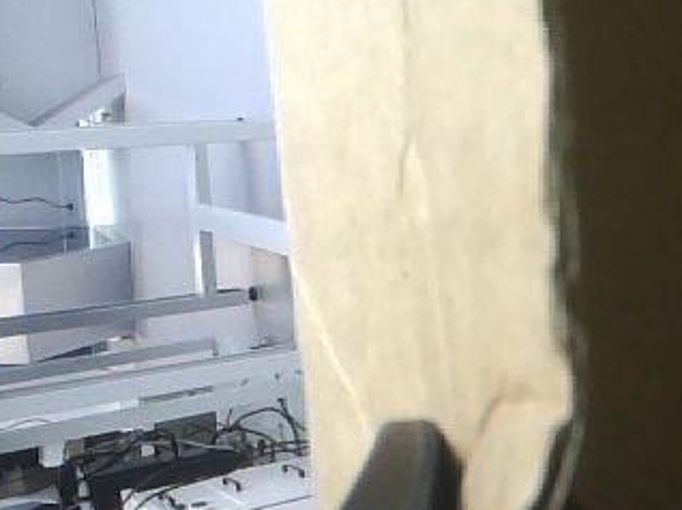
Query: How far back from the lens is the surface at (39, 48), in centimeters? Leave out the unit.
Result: 495.1
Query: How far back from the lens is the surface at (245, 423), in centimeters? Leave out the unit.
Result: 366.6
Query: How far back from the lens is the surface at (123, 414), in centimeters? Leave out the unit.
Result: 347.1
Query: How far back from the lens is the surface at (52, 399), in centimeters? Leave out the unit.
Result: 340.6
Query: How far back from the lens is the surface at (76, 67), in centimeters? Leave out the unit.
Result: 502.6
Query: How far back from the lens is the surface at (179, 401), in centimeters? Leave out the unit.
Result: 354.4
